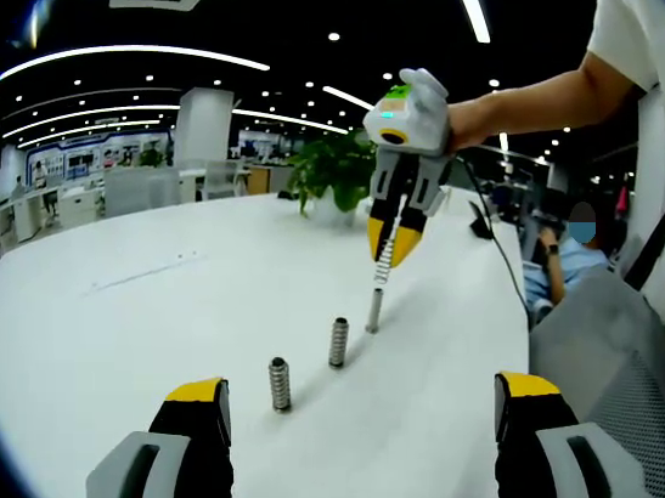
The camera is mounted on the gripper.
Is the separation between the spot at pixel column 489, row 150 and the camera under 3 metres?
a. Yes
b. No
b. No
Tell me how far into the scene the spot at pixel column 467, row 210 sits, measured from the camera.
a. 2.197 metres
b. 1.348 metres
b. 1.348 metres
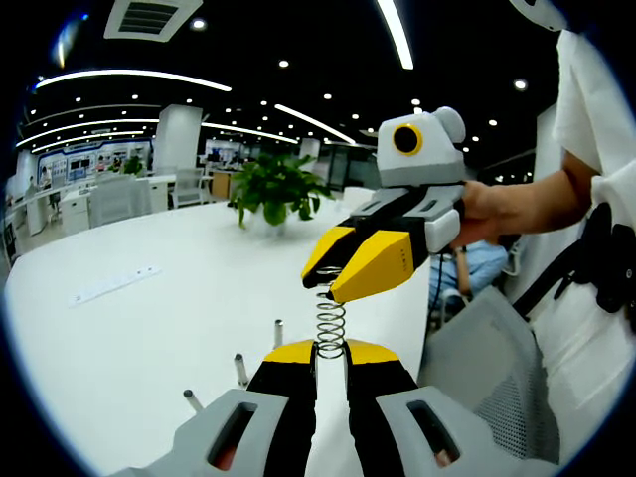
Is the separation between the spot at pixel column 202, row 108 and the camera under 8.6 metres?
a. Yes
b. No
a. Yes
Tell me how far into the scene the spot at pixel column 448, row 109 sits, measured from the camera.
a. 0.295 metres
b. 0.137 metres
b. 0.137 metres
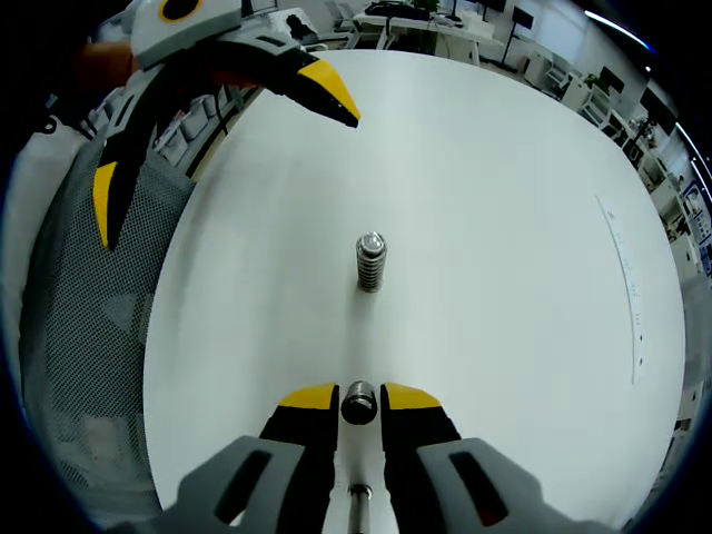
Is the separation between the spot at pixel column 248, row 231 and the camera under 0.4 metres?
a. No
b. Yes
b. Yes
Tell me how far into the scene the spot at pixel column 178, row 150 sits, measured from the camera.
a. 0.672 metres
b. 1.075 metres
b. 1.075 metres
